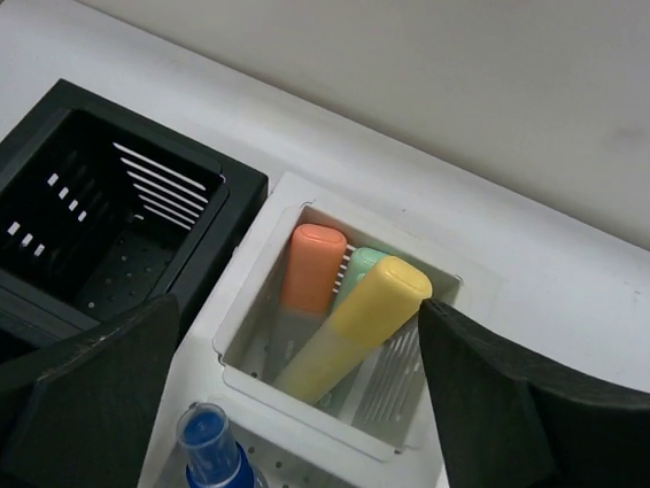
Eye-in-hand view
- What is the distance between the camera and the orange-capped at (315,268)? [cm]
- Maybe 19.2 centimetres.
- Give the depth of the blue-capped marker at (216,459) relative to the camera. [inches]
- I'd estimate 5.8 inches.
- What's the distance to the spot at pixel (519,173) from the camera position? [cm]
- Roughly 35.5 centimetres from the viewpoint.
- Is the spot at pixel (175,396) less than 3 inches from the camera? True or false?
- false
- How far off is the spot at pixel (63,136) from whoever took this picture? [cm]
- Somewhere near 19.5 centimetres.
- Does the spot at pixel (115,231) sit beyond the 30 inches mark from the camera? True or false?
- false
